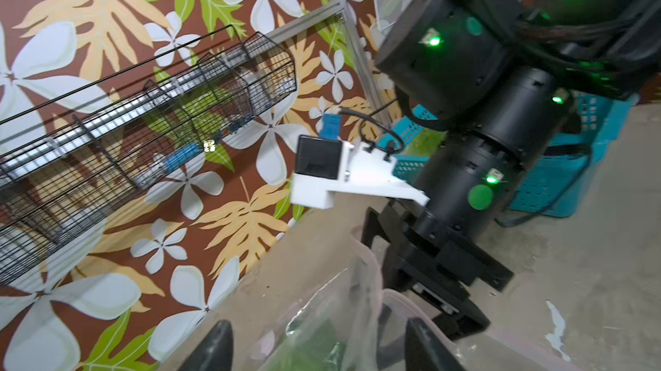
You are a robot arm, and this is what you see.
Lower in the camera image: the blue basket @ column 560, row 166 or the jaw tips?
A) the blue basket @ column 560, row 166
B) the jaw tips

B

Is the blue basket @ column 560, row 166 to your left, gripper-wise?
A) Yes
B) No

B

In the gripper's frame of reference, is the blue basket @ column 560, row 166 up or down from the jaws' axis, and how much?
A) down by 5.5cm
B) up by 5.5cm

A

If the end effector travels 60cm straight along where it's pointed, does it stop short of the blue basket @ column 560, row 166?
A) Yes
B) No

B

